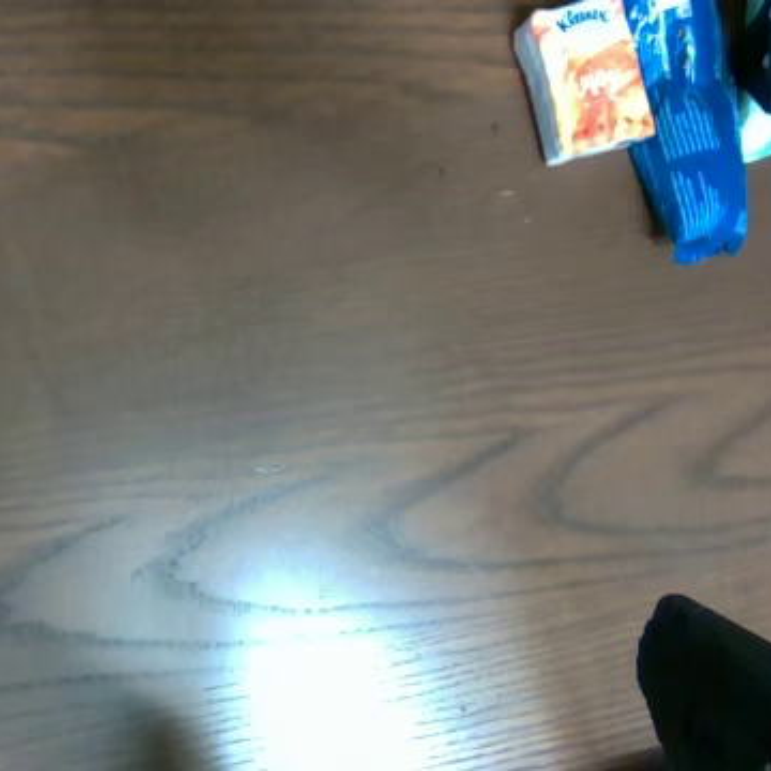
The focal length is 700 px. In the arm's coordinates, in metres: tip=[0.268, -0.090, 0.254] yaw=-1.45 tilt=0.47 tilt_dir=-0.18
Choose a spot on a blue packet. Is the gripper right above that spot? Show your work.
Blue packet: pixel (690, 161)
Spot straight below the gripper: (226, 447)
Error right in the picture: about 0.233 m
Error up in the picture: about 0.149 m
Picture right, in the arm's axes = (cos(yaw), sin(yaw)) = (cos(-1.45), sin(-1.45)) = (0.121, -0.993)
Picture up, in the arm's axes = (-sin(yaw), cos(yaw)) = (0.993, 0.121)
Move = error right * picture right + error up * picture up = 0.233 * (0.121, -0.993) + 0.149 * (0.993, 0.121) = (0.176, -0.213) m
Target = tip + move = (0.268, -0.090) + (0.176, -0.213) = (0.444, -0.303) m
Length of the move = sqrt(0.176^2 + (-0.213)^2) = 0.276 m
Lined up (within 0.02 m)? 0.276 >= 0.02, so no
